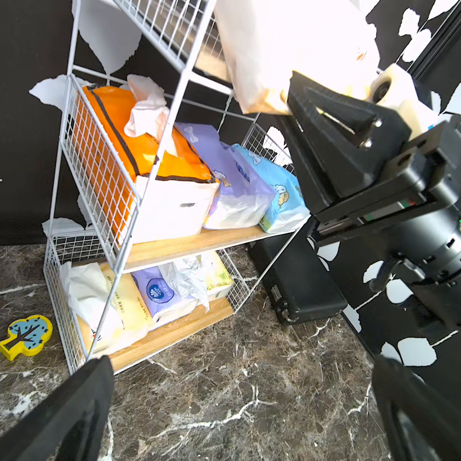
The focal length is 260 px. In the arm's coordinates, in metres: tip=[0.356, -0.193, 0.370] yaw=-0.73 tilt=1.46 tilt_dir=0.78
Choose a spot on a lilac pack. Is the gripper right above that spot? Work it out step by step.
Lilac pack: pixel (245, 196)
Going straight down, the gripper lands: below the image
Error right in the image ≈ 0.021 m
Error up in the image ≈ 0.219 m
Image right, in the arm's axes = (cos(yaw), sin(yaw)) = (cos(-0.73), sin(-0.73)) = (0.745, -0.667)
Image up, in the arm's axes = (-sin(yaw), cos(yaw)) = (0.667, 0.745)
Move = error right × image right + error up × image up = 0.021 × (0.745, -0.667) + 0.219 × (0.667, 0.745) = (0.162, 0.149) m
Goal = tip + move = (0.356, -0.193) + (0.162, 0.149) = (0.518, -0.044) m
Distance to move = √(0.162² + 0.149²) = 0.220 m
Lined up (within 0.02 m)? 0.220 ≥ 0.02, so no
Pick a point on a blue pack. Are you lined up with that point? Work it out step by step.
Blue pack: pixel (286, 213)
Going straight down, the gripper lands: below the image
Error right in the image ≈ 0.094 m
Error up in the image ≈ 0.258 m
Image right, in the arm's axes = (cos(yaw), sin(yaw)) = (cos(-0.73), sin(-0.73)) = (0.745, -0.667)
Image up, in the arm's axes = (-sin(yaw), cos(yaw)) = (0.667, 0.745)
Move = error right × image right + error up × image up = 0.094 × (0.745, -0.667) + 0.258 × (0.667, 0.745) = (0.242, 0.130) m
Goal = tip + move = (0.356, -0.193) + (0.242, 0.130) = (0.598, -0.063) m
Distance to move = √(0.242² + 0.130²) = 0.275 m
Lined up (within 0.02 m)? 0.275 ≥ 0.02, so no
